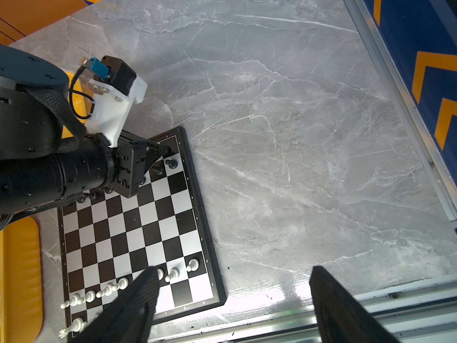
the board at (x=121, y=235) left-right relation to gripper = left
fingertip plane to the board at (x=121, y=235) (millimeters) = 191
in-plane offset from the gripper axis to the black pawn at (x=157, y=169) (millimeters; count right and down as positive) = (-128, 68)
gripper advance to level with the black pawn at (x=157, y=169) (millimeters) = 235
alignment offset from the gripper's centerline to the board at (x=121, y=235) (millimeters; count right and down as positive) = (-194, 166)
